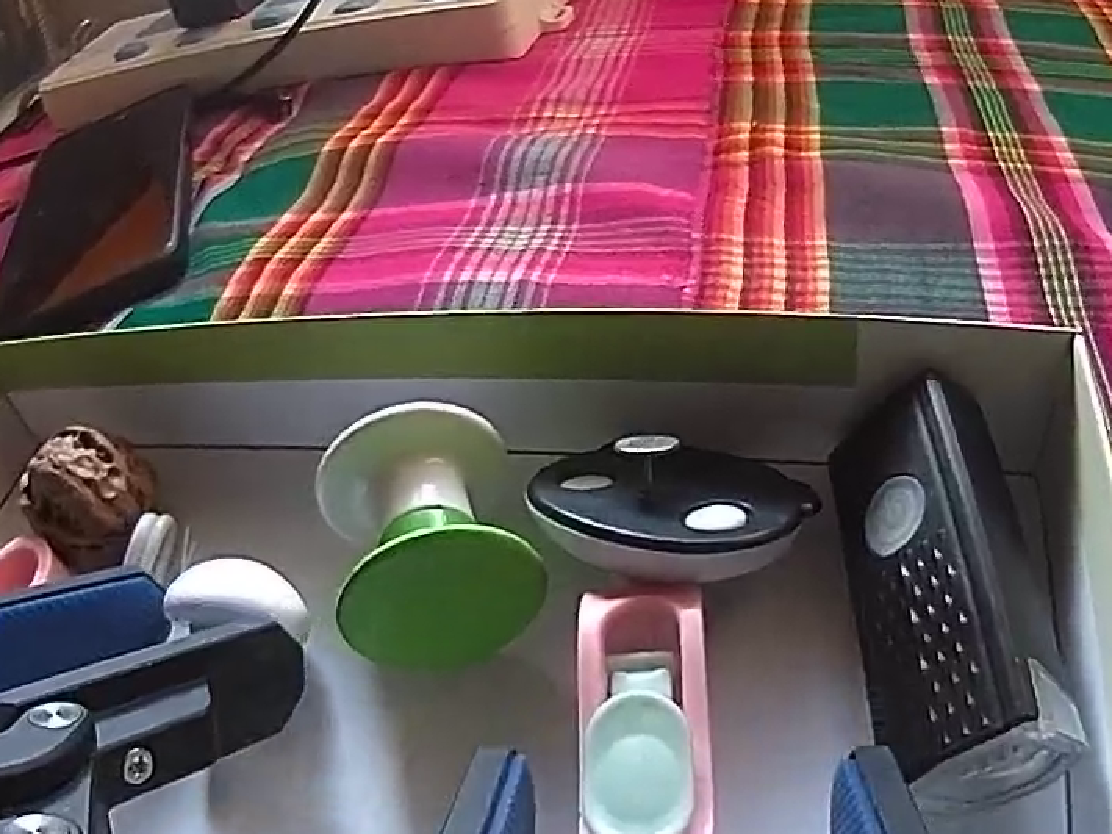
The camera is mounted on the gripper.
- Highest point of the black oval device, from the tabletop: 2.6 cm.
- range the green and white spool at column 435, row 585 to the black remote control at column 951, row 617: 7.5 cm.
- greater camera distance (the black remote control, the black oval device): The black oval device.
